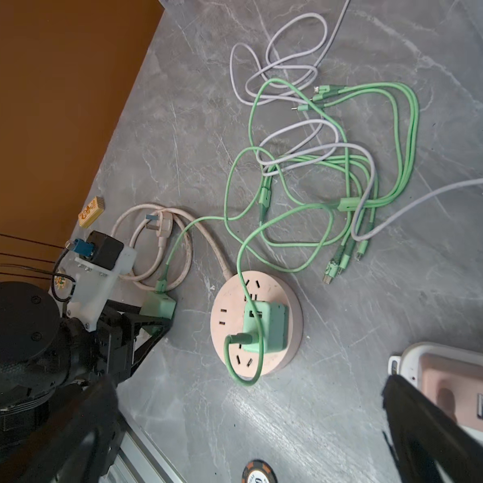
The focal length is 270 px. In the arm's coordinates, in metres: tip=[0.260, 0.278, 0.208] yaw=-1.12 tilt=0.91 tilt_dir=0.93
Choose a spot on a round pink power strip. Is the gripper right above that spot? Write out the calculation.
Round pink power strip: at (267, 289)
Where the gripper would land: (357, 354)
Offset right in the image: about -0.078 m
Offset up in the image: about 0.058 m
Image right, in the arm's axes = (cos(yaw), sin(yaw)) = (cos(-1.12), sin(-1.12)) = (0.436, -0.900)
Image up, in the arm's axes = (-sin(yaw), cos(yaw)) = (0.900, 0.436)
Move = offset right * image right + offset up * image up = -0.078 * (0.436, -0.900) + 0.058 * (0.900, 0.436) = (0.018, 0.095) m
New position = tip + move = (0.260, 0.278) + (0.018, 0.095) = (0.278, 0.373) m
Distance to move = sqrt(0.018^2 + 0.095^2) = 0.097 m
Lined up (within 0.02 m)? 0.097 >= 0.02, so no
